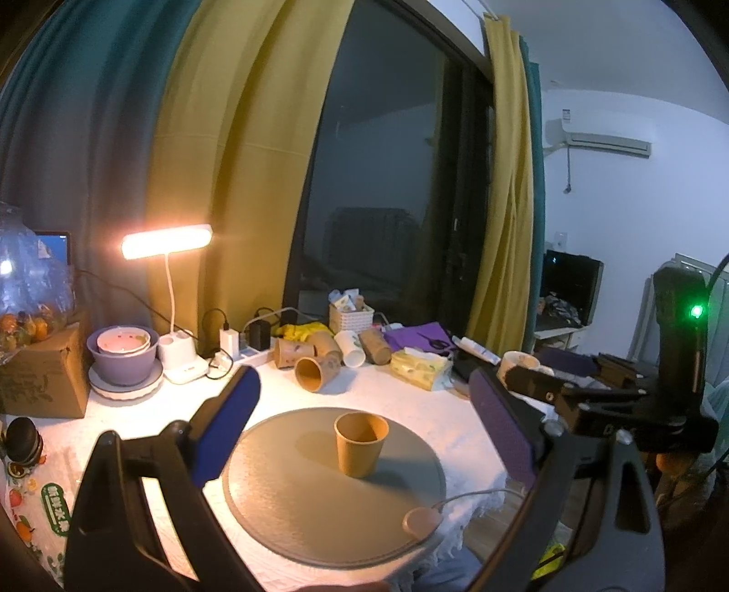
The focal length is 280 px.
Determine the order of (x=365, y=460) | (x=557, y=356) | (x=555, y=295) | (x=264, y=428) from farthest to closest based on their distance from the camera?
(x=555, y=295), (x=264, y=428), (x=365, y=460), (x=557, y=356)

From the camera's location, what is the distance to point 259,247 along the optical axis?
60.5cm

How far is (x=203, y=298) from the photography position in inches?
22.00

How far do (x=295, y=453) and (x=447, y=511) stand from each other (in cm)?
23.4

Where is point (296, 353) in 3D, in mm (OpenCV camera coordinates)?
(-148, 130, 610)

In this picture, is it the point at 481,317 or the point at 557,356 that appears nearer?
the point at 557,356

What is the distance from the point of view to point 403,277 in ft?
4.01

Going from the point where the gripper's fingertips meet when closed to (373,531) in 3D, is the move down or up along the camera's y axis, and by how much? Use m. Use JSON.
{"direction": "down", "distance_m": 0.241}

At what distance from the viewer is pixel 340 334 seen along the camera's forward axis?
0.71 m

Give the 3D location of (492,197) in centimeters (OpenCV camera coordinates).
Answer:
(59.5, -44.8, 112.8)

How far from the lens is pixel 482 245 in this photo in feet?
3.93

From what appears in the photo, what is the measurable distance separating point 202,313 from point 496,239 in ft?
3.84

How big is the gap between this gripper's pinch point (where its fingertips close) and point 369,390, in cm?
47.4

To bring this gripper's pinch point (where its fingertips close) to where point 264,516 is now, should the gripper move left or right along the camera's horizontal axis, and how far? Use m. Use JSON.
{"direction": "left", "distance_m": 0.115}

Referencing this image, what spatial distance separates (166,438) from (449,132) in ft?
4.97

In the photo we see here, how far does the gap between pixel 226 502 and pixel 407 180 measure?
1.18 meters

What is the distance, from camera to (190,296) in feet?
1.69

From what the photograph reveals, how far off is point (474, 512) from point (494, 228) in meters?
1.14

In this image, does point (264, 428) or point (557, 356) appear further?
point (264, 428)

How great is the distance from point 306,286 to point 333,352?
0.870ft

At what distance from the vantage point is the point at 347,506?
27.7 centimetres

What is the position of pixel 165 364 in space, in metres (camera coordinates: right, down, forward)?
(-0.413, 0.144, 0.469)

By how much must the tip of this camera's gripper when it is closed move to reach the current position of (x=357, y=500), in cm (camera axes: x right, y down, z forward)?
(-0.5, 22.7, 15.7)

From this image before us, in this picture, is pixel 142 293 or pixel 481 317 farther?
pixel 481 317

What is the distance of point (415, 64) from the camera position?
0.94 m

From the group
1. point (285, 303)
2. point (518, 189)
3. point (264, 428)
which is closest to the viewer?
point (264, 428)

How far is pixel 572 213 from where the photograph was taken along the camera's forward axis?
164.3 cm
